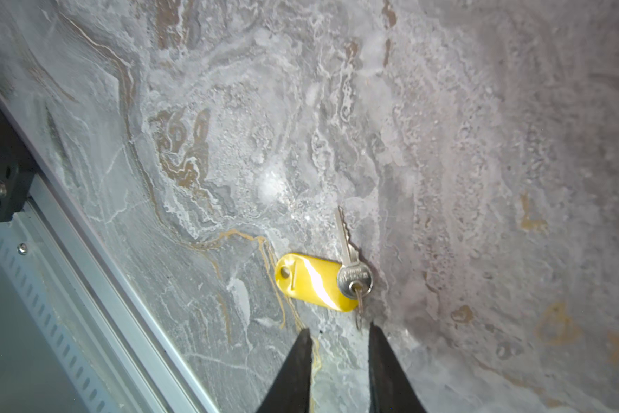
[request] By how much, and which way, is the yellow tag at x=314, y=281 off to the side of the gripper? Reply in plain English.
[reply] Relative to the jaws, the side-to-side position of the yellow tag at x=314, y=281 is 12 millimetres left.
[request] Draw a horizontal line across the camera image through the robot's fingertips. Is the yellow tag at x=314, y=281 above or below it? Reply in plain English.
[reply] In the camera image, the yellow tag at x=314, y=281 is above the robot's fingertips.
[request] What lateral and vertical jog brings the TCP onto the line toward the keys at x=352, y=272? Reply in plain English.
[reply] Depth aside, aligning with the keys at x=352, y=272 needs a move of 8 millimetres right and 9 millimetres up.
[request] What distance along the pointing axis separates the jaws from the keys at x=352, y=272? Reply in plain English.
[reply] The approach-axis offset between the TCP and the keys at x=352, y=272 is 28 millimetres.
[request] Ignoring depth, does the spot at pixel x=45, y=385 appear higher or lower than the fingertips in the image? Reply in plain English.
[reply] In the image, the spot at pixel x=45, y=385 appears lower than the fingertips.
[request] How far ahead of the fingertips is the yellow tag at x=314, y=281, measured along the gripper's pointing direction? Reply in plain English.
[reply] Measured along the approach axis, the fingertips are short of the yellow tag at x=314, y=281 by 31 millimetres.
